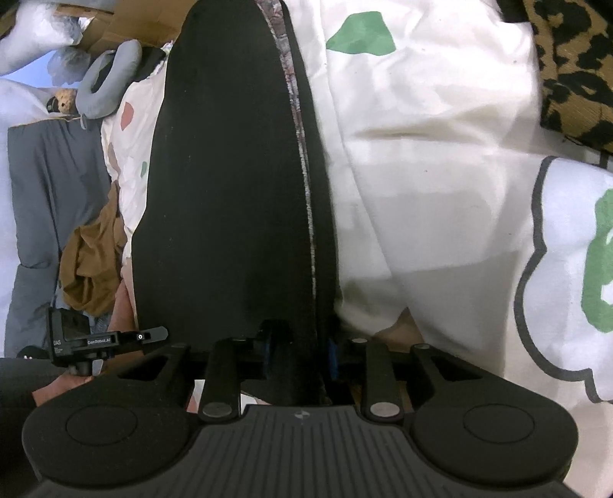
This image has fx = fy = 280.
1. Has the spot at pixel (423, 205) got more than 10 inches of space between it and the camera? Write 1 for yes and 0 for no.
0
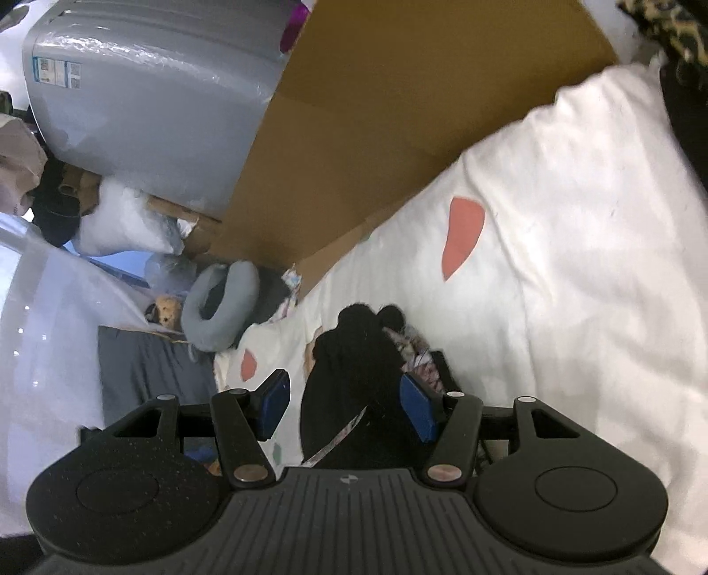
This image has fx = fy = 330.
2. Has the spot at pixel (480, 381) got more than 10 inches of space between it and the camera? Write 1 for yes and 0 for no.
0
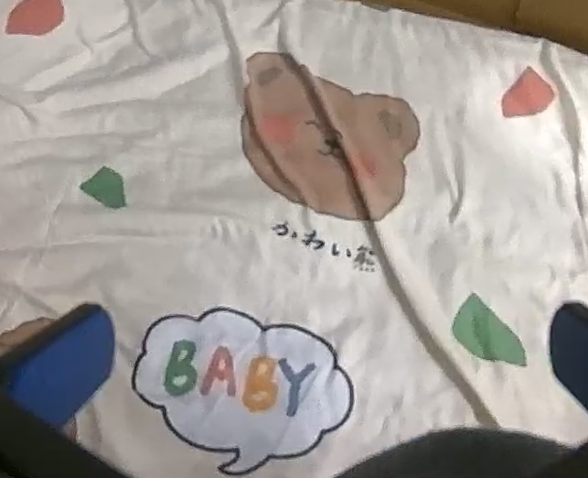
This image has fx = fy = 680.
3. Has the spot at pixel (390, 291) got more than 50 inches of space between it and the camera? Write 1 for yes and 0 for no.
0
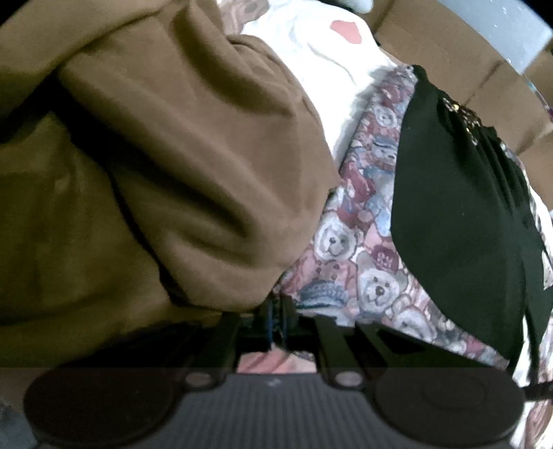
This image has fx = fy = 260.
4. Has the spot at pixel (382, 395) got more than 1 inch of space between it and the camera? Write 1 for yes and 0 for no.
1
